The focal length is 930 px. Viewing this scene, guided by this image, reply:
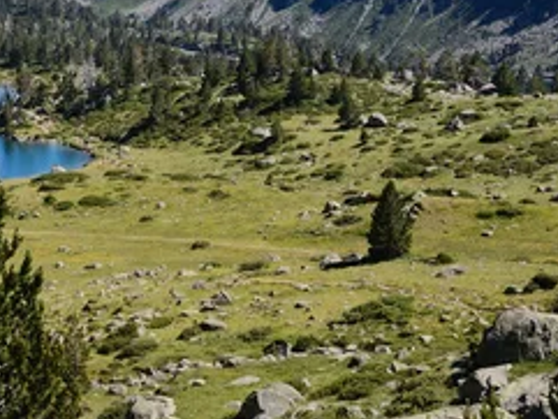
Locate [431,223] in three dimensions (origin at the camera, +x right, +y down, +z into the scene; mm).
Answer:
(11785, 990, 76952)

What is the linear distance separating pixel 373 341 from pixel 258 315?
989 centimetres

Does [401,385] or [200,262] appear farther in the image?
[200,262]

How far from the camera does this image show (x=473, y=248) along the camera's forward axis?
72.1 m

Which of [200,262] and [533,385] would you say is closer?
[533,385]

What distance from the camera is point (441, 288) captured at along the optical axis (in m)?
56.6

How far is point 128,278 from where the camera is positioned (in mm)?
69006

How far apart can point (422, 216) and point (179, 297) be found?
82.3 feet

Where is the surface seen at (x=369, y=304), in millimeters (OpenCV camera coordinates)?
(4643, 5019, 51812)

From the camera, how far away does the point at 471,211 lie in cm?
7966

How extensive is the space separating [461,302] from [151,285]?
2288 centimetres

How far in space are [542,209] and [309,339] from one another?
39.2 metres

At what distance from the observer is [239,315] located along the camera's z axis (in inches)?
2101

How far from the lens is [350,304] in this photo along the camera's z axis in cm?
5414

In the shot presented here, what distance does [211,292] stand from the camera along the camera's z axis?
60645 mm

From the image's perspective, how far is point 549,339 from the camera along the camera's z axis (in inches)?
1393

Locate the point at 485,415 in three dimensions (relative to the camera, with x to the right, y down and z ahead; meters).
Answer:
(3.84, 3.91, 19.13)

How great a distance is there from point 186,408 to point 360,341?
10.4 m

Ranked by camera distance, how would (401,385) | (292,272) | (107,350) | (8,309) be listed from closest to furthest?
(8,309) < (401,385) < (107,350) < (292,272)

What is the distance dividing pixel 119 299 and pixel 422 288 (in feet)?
64.4

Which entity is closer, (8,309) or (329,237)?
(8,309)

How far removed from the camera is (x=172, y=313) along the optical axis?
5619cm

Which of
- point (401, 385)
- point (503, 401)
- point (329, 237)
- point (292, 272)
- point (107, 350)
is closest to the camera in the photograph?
point (503, 401)
